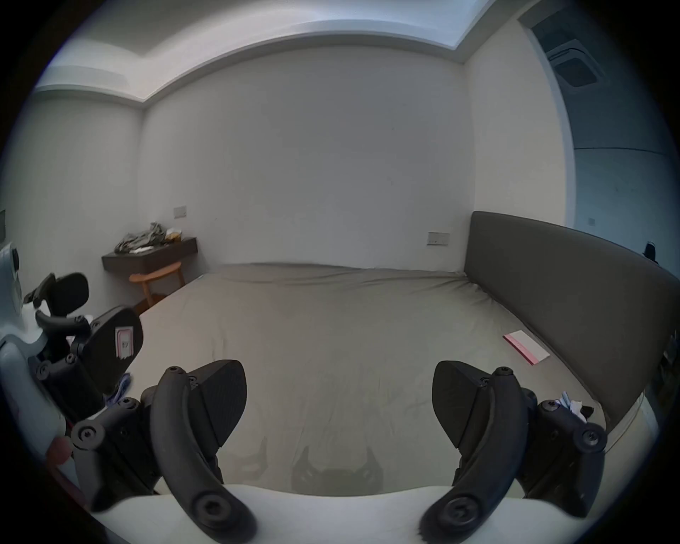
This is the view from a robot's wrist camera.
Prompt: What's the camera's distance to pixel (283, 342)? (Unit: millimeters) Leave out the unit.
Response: 686

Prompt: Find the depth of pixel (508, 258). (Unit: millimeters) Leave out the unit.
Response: 876

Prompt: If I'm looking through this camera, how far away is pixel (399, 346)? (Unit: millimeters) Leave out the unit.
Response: 673

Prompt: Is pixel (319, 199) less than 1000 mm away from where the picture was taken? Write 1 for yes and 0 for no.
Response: 0

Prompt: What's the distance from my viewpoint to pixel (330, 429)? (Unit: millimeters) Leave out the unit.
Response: 382

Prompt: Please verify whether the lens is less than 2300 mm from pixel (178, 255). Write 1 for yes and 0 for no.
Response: 1

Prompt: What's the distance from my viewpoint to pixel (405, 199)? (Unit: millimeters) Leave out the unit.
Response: 1304

